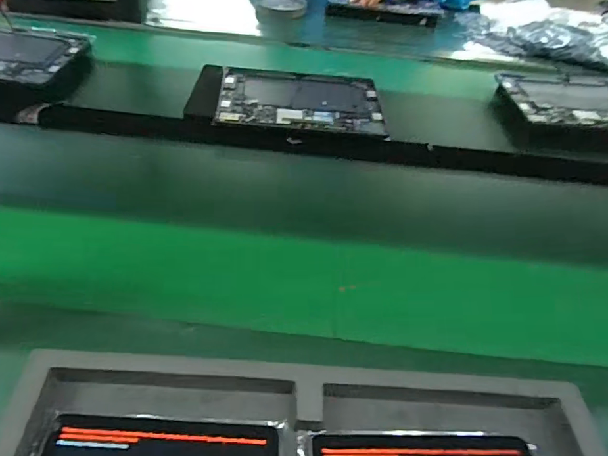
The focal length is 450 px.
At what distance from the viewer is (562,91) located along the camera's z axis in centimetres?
80.3

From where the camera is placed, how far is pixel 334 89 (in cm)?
73.0

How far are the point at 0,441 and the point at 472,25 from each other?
107.5cm

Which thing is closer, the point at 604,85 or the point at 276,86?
the point at 276,86

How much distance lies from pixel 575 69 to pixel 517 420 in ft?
2.612

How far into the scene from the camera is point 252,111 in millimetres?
663

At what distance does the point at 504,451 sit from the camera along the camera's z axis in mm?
357

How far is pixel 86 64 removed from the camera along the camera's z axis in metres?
0.737

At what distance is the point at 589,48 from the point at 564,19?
3.00 inches

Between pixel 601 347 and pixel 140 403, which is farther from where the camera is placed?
pixel 601 347

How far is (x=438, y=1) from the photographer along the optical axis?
1.031m

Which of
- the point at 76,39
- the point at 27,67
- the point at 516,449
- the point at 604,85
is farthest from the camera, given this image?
the point at 604,85

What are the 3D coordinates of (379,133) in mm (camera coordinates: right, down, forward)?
(107, -138, 663)

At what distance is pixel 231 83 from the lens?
70.6cm

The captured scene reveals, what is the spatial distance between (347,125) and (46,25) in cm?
52.9

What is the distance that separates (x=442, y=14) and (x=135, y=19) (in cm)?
63.8

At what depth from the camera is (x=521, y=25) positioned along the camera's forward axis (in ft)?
3.136

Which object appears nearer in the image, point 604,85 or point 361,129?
point 361,129

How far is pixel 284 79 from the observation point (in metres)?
0.735

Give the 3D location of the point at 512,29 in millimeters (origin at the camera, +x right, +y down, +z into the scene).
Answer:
(414, -399, 939)

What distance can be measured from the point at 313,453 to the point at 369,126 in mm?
468

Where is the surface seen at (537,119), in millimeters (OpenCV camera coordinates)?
(353, -165, 718)

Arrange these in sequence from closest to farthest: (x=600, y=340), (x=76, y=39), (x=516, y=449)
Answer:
(x=516, y=449) < (x=76, y=39) < (x=600, y=340)
